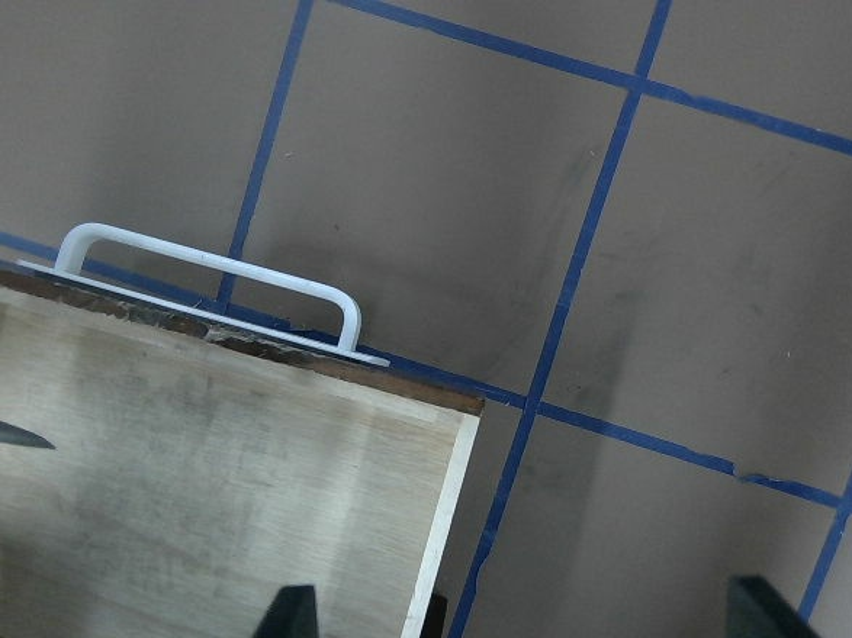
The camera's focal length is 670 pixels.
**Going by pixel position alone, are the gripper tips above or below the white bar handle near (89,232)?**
below

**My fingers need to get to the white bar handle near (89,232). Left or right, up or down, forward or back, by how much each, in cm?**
left 22.0, up 10.2, forward 21.7

